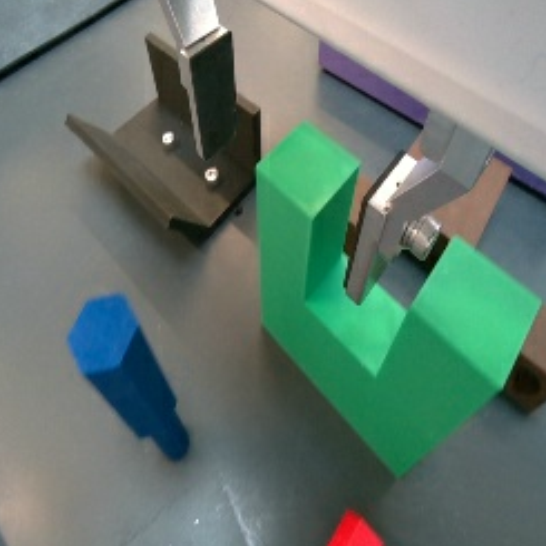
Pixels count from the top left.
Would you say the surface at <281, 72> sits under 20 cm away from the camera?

no

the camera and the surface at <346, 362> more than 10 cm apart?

yes

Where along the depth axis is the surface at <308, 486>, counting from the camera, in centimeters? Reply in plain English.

18.0 cm from the camera.

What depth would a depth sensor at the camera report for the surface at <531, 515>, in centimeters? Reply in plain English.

Its depth is about 17.5 cm.

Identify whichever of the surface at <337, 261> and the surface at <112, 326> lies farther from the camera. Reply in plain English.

Probably the surface at <337, 261>.

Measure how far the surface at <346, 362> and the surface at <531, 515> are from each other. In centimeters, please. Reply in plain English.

They're about 11.2 cm apart.

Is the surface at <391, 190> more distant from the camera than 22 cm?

no

